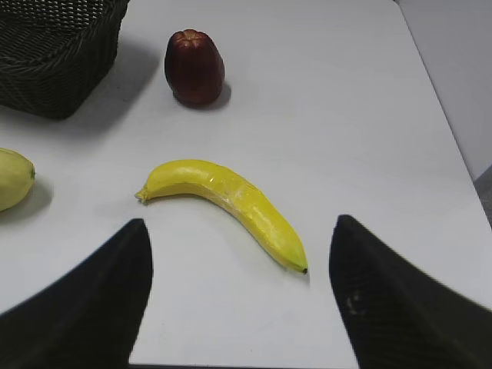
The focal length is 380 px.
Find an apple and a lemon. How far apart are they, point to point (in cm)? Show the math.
Apple: at (194, 67), depth ≈ 41.6 cm
Lemon: at (13, 178), depth ≈ 33.7 cm
Gap across the image ≈ 19.2 cm
Depth gap = 41.6 − 33.7 = 7.9 cm
Distance = √(gap across the image² + depth gap²) = √(19.2² + 7.9²) = 20.8 cm
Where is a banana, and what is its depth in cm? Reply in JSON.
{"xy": [227, 204], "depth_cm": 35.8}
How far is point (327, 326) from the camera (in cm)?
31.9
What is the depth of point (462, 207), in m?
0.40
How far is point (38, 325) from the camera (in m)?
0.07
